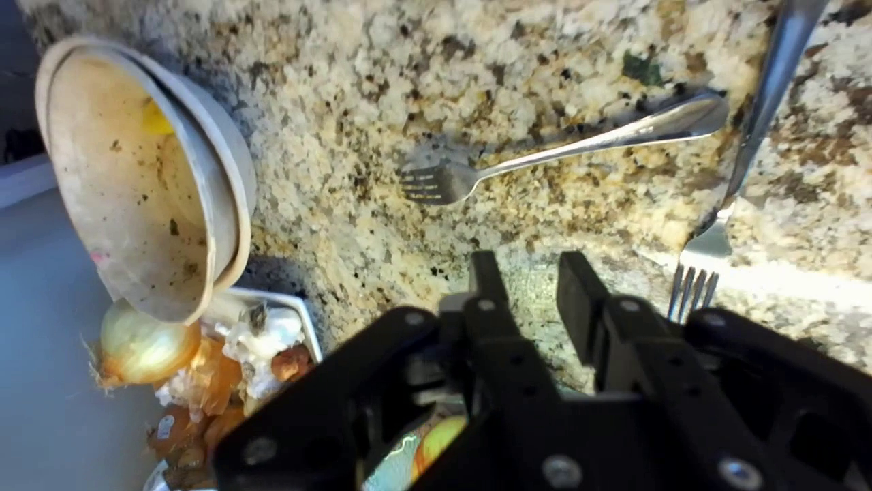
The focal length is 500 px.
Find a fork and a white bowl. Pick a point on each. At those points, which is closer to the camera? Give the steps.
Fork: at (440, 185), depth ≈ 34.0 cm
White bowl: at (146, 195), depth ≈ 44.4 cm
Depths: 34.0 < 44.4
Closer: fork
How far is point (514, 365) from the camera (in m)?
0.096
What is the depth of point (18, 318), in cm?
100.6
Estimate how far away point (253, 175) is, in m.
0.386
